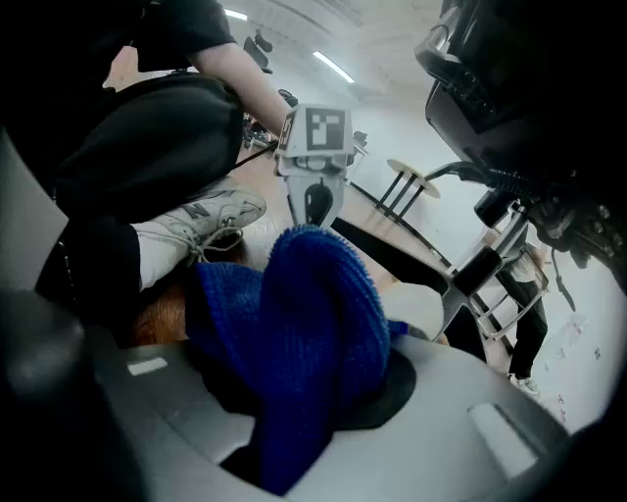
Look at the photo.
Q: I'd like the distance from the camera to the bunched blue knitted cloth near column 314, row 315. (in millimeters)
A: 58
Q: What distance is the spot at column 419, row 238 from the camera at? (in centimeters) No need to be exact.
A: 209
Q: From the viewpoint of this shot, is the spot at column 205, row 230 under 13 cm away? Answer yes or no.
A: No.
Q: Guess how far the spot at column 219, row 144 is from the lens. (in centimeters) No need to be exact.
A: 17
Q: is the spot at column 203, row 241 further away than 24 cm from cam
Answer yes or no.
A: No.
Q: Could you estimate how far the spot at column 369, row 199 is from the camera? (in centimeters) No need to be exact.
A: 265
